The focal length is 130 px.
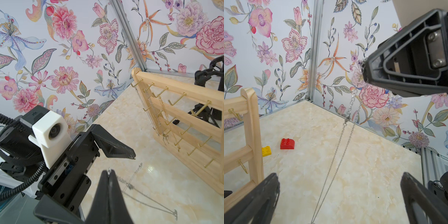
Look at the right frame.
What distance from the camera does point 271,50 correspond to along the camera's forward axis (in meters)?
0.566

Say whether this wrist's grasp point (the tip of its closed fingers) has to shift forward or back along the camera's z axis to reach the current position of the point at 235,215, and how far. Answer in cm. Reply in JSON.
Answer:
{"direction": "back", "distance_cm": 3.4}

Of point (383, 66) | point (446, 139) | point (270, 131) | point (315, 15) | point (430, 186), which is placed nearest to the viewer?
point (383, 66)

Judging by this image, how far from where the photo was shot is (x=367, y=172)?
452 millimetres

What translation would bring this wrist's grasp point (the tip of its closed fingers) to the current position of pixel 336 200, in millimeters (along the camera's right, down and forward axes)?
(-2, 183, 261)

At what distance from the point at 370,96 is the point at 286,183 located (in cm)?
54.4

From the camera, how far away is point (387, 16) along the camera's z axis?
540mm

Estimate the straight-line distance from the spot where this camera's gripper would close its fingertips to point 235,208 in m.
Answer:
0.062

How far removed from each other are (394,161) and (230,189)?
546 mm

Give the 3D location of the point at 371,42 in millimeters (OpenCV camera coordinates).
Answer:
(176, -325, 609)

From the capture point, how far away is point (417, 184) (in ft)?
0.256

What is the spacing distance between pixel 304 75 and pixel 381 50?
2.540 ft

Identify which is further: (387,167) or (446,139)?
(446,139)

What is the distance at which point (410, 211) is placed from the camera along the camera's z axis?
3.33 inches

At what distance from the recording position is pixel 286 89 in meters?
0.724

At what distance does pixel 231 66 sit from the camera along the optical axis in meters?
0.467

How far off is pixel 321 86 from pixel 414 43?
774 mm

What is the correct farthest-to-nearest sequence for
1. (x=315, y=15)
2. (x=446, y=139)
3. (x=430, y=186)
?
(x=315, y=15), (x=446, y=139), (x=430, y=186)

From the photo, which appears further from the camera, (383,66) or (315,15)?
(315,15)

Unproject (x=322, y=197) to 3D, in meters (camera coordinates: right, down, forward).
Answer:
(-0.036, 0.223, 0.359)

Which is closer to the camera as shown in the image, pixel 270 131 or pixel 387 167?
pixel 387 167

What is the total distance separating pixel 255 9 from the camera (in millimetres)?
461

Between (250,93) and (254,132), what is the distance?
0.061 metres

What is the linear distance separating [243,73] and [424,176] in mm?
807

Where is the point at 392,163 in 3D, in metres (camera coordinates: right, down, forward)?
(0.231, 0.194, 0.507)

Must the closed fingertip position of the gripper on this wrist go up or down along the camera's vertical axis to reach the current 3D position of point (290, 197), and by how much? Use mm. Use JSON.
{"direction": "down", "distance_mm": 165}

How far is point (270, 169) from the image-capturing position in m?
0.399
